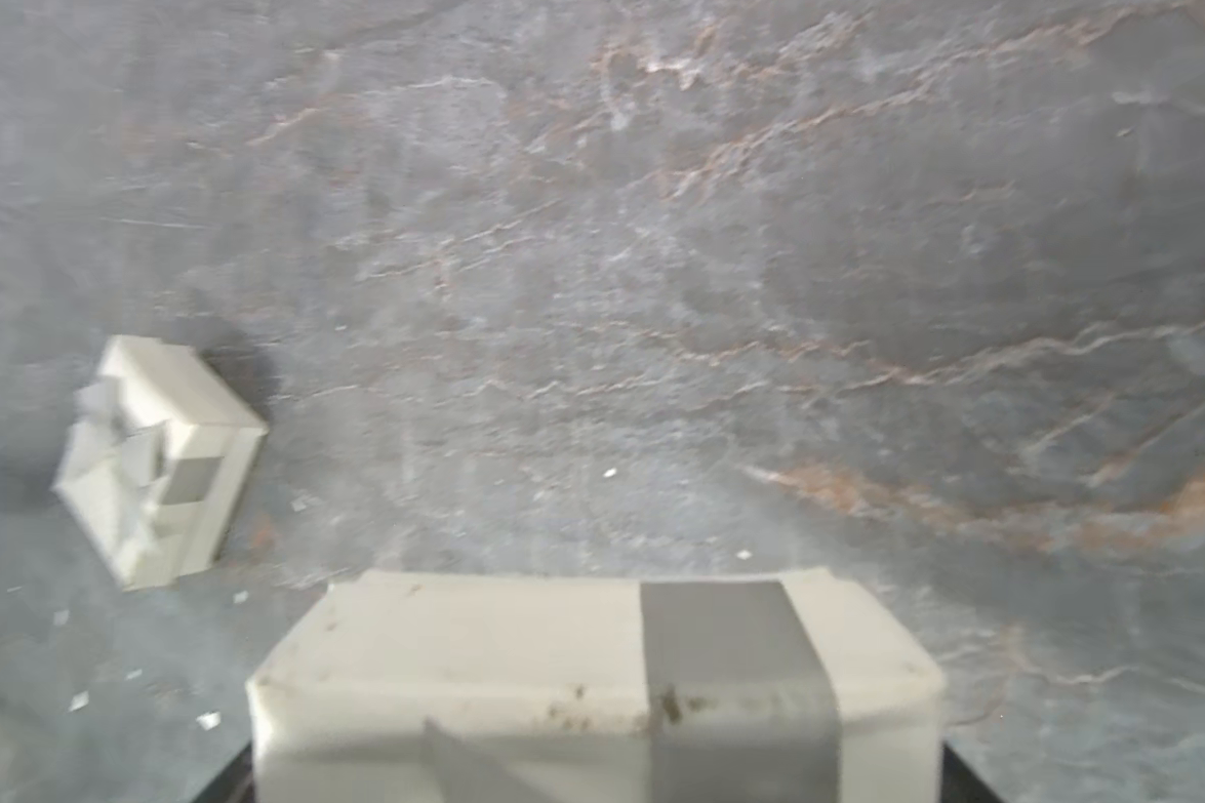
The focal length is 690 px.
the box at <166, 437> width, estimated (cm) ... 7.8
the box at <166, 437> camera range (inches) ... 10.8
